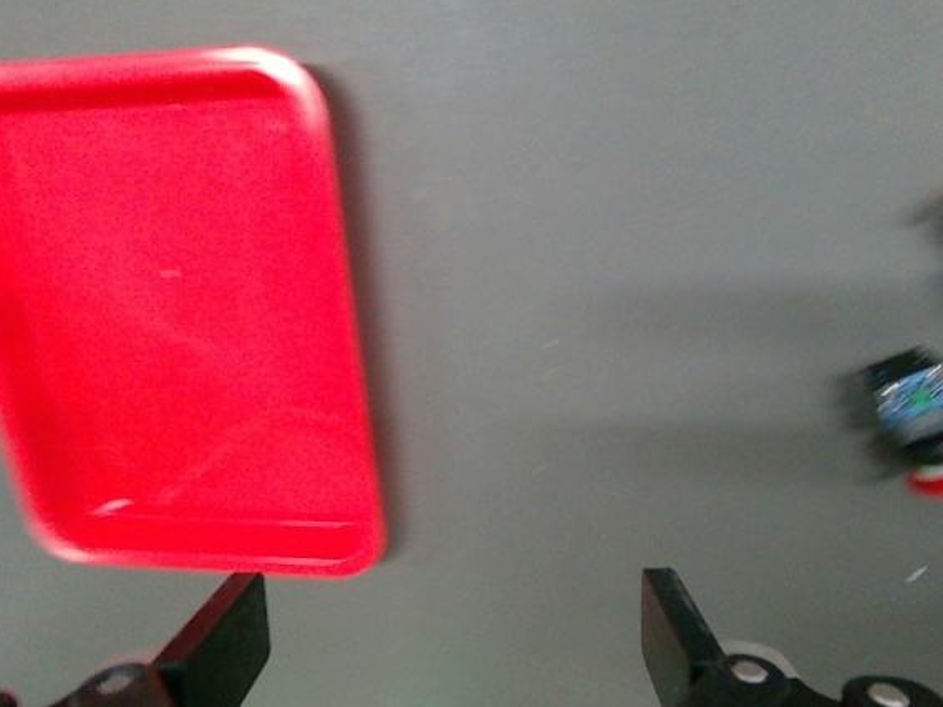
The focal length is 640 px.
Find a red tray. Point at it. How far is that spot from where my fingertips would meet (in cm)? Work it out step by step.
Where the fingertips would meet: pixel (457, 612), depth: about 16.4 cm
Red tray: pixel (161, 297), depth: about 41.3 cm
Ahead = object depth - fingertip depth = 41.3 - 16.4 = 24.9 cm
Right of the fingertips: about -20.7 cm
Down from the fingertips: about -10.9 cm
Straight-line distance = sqrt(ahead^2 + right^2 + down^2) = sqrt(24.9^2 + (-20.7)^2 + (-10.9)^2) = 34.2 cm
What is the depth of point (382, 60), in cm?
34.5
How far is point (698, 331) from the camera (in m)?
0.372
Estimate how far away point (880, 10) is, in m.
0.306
